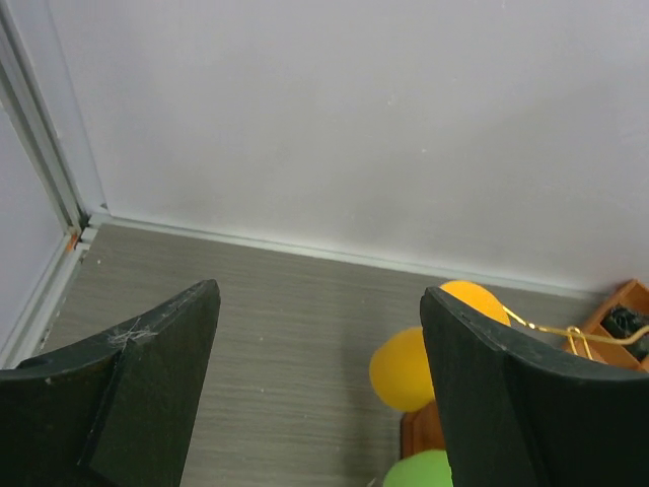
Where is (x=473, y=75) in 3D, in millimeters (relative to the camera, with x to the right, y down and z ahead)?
(164, -188, 436)

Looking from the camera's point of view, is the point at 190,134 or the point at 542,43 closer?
the point at 542,43

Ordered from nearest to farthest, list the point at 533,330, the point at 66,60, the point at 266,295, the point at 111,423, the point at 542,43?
the point at 111,423 → the point at 542,43 → the point at 66,60 → the point at 266,295 → the point at 533,330

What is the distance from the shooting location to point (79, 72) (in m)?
0.447

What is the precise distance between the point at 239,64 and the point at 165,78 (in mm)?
90

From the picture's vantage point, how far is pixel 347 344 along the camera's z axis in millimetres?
589

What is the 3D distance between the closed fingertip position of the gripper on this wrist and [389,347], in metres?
0.319

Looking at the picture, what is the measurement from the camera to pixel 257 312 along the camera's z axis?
58.7cm

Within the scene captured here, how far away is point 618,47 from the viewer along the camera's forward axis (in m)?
0.406

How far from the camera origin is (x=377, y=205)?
0.606 metres

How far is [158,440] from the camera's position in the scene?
0.317 feet

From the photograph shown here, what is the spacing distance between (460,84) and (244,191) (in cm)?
32.4

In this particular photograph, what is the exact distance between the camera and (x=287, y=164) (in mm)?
546

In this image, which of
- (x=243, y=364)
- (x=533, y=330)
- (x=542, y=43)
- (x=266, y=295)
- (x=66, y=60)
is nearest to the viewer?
(x=542, y=43)

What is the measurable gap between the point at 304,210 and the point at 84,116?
0.317m

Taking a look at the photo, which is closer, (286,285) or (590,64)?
(590,64)

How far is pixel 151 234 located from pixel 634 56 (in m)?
0.660

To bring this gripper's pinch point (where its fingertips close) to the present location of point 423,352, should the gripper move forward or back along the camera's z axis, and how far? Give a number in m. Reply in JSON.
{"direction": "forward", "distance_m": 0.253}

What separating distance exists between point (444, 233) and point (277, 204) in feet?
0.910

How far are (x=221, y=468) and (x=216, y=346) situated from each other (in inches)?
5.91

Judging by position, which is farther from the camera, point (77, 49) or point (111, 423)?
point (77, 49)

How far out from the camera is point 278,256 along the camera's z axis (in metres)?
0.654

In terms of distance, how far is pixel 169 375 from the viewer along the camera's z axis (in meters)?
0.103

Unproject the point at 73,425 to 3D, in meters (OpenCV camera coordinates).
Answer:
(-0.041, 0.029, 0.064)

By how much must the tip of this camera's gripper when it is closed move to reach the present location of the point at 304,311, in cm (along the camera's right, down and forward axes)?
(-2.8, 8.5, 45.6)

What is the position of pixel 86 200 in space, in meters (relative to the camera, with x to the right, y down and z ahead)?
(-0.371, -0.070, 0.614)

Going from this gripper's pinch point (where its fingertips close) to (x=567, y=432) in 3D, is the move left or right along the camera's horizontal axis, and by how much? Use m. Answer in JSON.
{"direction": "right", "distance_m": 0.040}
